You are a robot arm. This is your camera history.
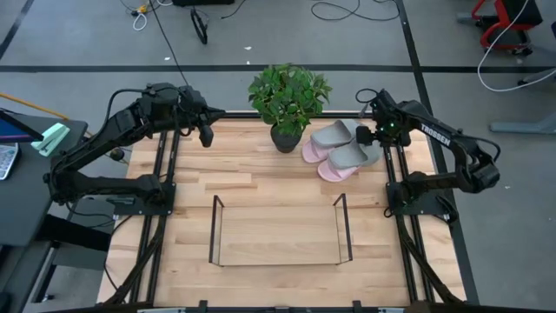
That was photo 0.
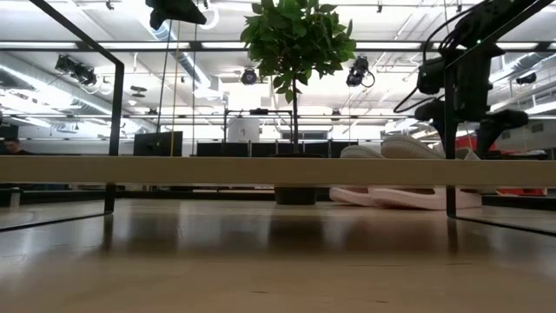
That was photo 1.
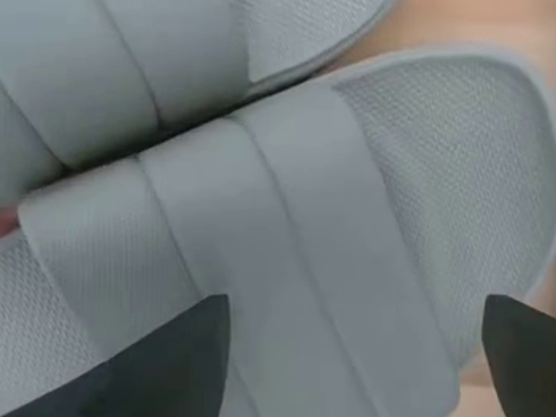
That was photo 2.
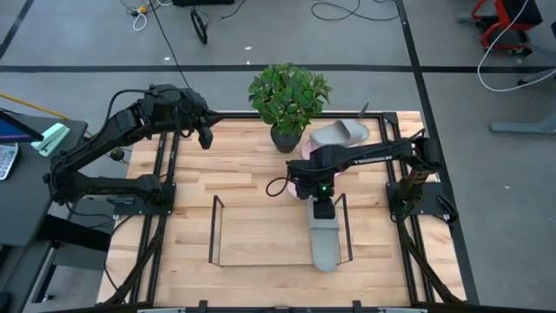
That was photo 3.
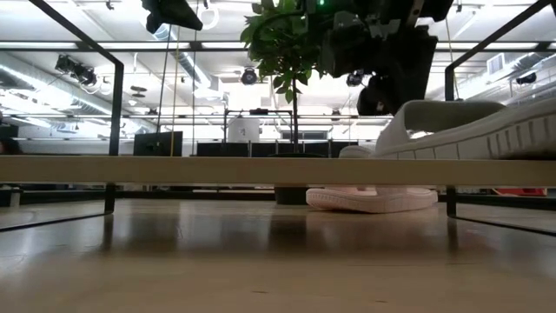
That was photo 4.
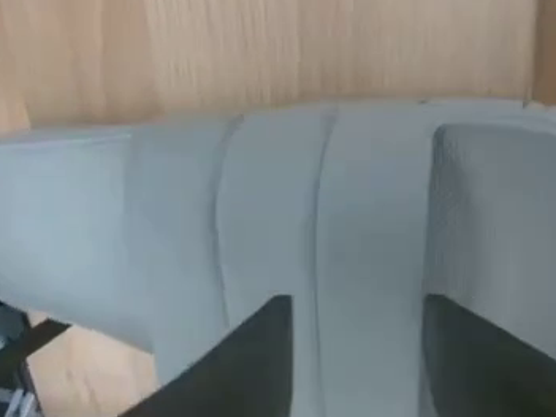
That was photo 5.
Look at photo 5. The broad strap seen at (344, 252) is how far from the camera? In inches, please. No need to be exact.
~5 inches
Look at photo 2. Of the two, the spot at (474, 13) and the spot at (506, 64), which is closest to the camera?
the spot at (506, 64)
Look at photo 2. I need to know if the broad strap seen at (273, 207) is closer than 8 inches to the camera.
yep
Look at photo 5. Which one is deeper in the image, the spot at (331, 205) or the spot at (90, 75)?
the spot at (90, 75)
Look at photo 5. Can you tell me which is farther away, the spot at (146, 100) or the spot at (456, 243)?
the spot at (146, 100)
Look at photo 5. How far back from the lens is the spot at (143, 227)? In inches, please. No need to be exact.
~6 inches
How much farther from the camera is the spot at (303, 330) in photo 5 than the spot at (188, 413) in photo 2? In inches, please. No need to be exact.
2 inches
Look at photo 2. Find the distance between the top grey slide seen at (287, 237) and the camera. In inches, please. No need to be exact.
~5 inches
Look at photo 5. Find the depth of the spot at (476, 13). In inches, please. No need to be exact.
~6 inches
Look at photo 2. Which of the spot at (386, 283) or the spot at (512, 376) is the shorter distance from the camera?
the spot at (512, 376)
